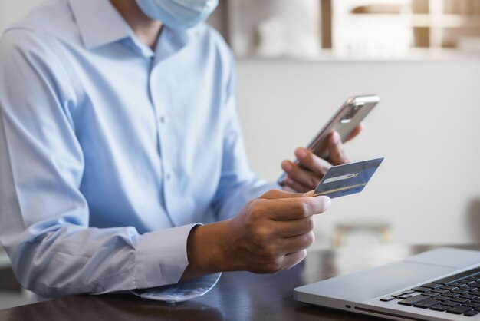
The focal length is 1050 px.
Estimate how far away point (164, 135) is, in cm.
141.6
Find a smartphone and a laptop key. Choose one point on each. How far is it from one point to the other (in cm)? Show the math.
Smartphone: pixel (340, 124), depth ≈ 135.3 cm
Laptop key: pixel (412, 300), depth ≈ 98.9 cm
Difference across the image ≈ 18.0 cm
Depth difference = 135.3 - 98.9 = 36.4 cm
Distance = √(difference across the image² + depth difference²) = √(18.0² + 36.4²) = 40.6 cm
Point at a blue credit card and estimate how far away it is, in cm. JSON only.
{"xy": [347, 178], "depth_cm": 103.3}
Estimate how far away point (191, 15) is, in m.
1.416
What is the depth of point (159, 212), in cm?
139.1
